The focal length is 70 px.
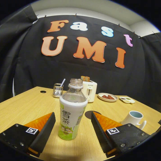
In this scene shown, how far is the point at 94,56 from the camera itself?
28.81 inches

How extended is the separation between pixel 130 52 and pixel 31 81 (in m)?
1.380

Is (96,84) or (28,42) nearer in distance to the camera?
(96,84)

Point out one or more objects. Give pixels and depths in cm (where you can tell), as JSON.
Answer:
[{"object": "little tray", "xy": [126, 99], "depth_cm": 58.1}, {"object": "wire holder", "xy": [57, 90]}, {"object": "table", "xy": [19, 107], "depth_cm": 23.8}, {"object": "cup", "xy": [133, 119]}, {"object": "small plate", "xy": [107, 97]}, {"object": "toaster", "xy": [89, 90], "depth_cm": 46.0}]

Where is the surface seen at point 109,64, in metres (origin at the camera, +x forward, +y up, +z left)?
(0.769, 0.205, -0.332)

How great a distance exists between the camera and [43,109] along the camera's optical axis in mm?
292

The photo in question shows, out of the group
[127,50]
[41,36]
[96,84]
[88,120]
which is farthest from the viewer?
[127,50]

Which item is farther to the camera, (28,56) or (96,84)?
(28,56)

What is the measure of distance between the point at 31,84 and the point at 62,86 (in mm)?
454

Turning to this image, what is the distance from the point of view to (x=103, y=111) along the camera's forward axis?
1.212 ft

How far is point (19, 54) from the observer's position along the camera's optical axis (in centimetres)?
60.3

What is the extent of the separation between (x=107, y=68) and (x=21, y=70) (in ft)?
3.268

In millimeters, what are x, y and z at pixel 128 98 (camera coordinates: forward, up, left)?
(641, -208, -522)

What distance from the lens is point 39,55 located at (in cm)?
67.9

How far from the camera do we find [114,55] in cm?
76.9

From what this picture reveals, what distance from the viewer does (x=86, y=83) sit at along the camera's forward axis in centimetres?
45.7

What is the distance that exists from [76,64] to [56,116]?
59.2 cm

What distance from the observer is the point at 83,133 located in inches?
7.25
